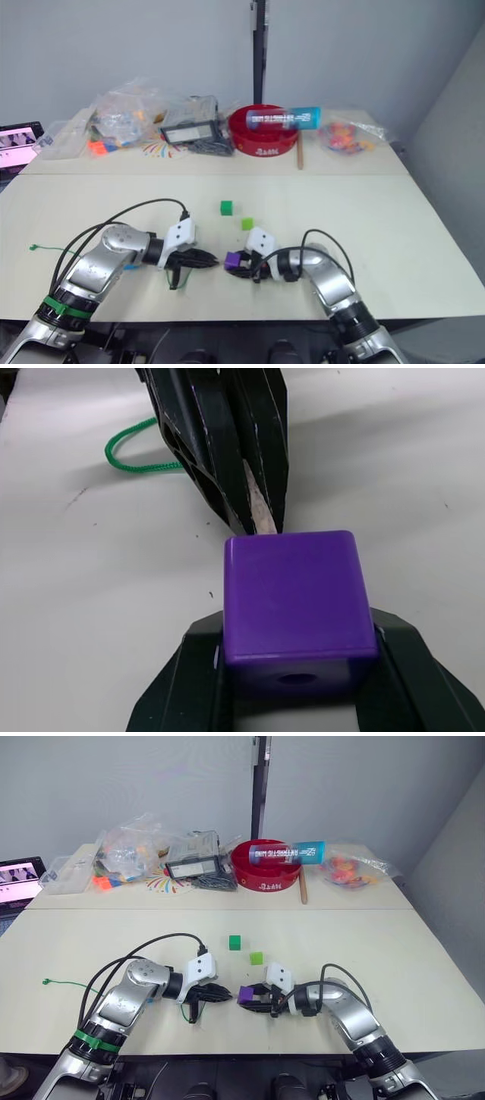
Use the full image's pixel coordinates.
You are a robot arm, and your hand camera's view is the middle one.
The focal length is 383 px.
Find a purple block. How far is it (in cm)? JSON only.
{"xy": [296, 610], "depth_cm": 7.3}
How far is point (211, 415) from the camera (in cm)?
9.8
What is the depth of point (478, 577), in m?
0.113
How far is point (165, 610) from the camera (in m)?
0.113
